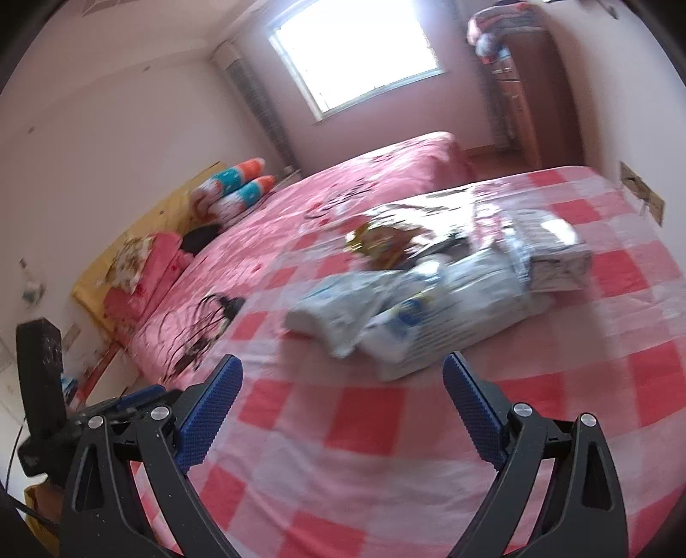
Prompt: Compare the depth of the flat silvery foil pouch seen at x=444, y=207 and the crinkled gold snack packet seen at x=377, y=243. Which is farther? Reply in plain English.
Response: The flat silvery foil pouch lies farther out.

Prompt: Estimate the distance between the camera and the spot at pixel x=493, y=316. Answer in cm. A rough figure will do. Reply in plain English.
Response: Approximately 17 cm.

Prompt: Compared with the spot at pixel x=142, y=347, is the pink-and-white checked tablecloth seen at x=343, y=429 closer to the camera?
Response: yes

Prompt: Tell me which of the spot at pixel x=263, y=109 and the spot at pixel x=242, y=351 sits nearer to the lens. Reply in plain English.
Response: The spot at pixel x=242, y=351 is closer to the camera.

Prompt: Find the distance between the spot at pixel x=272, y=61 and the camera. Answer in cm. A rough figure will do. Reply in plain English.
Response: 209 cm from the camera.

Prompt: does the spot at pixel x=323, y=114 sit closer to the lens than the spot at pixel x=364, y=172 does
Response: no

